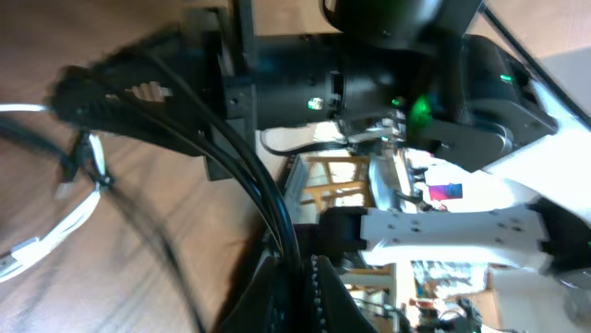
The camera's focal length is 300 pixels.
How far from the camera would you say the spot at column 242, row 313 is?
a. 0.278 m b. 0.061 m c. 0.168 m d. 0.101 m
b
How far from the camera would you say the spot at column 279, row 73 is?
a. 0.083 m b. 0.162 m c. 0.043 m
b
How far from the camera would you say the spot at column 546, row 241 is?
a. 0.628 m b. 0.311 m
b
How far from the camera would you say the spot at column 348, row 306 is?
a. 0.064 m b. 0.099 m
a
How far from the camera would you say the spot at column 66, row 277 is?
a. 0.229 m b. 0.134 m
a
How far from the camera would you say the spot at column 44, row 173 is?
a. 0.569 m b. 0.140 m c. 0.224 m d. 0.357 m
c
